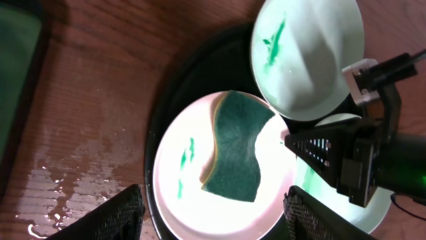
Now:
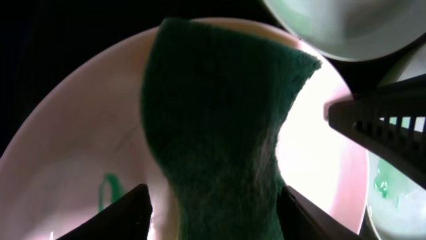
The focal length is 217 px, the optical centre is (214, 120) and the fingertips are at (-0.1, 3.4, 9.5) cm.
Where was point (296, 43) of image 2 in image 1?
[268, 106]
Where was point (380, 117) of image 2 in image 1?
[301, 141]
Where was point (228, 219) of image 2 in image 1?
[236, 157]
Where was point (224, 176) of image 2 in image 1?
[238, 141]
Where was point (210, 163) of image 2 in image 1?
[234, 136]
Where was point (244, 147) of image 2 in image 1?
[245, 135]
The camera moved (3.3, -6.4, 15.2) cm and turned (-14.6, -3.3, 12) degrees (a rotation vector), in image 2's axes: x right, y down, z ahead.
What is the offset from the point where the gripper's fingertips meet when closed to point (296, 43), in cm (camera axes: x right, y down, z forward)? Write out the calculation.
Same point in image 1: (268, 106)
Lens distortion: small
Without the rotation = (268, 106) rotated by (14.6, 3.3, -12) degrees = (275, 34)
Parallax in x = 275 − 296 = -21 px
Pixels from centre = 275 − 214 = 61 px
Depth = (focal length × move right − pixels from centre × move ahead) ÷ parallax = (217 × 3.3 − 61 × 15.2) ÷ (-21) = (716.1 − 927.2) ÷ (-21) = -211.1 ÷ (-21) = 10.1 cm
Right of the camera = (x − centre x) × depth ÷ focal length = (296 − 214) × 10.1 ÷ 217 = 3.8 cm
Down from the camera = (y − centre y) × depth ÷ focal length = (43 − 120) × 10.1 ÷ 217 = -3.6 cm
Offset = (right, down, depth) − fingertips = (3.8, -3.6, 10.1) − (-0.1, 3.4, 9.5) = (3.9, -7.0, 0.6) cm
Would the fingertips close on that exact spot? no
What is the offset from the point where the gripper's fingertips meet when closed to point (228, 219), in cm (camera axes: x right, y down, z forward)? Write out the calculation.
Same point in image 1: (236, 157)
Lens distortion: small
Without the rotation = (236, 157) rotated by (14.6, 3.3, -12) degrees = (250, 95)
Parallax in y = 95 − 219 = -124 px
Pixels from centre = 95 − 120 = -25 px
Depth = (focal length × move down − pixels from centre × move ahead) ÷ parallax = (217 × (-6.4) − (-25) × 15.2) ÷ (-124) = (-1388.8 − (-380)) ÷ (-124) = -1008.8 ÷ (-124) = 8.1 cm
Right of the camera = (x − centre x) × depth ÷ focal length = (228 − 214) × 8.1 ÷ 217 = 0.5 cm
Down from the camera = (y − centre y) × depth ÷ focal length = (219 − 120) × 8.1 ÷ 217 = 3.7 cm
Offset = (right, down, depth) − fingertips = (0.5, 3.7, 8.1) − (-0.1, 3.4, 9.5) = (0.6, 0.3, -1.4) cm
Would the fingertips close on that exact spot? yes
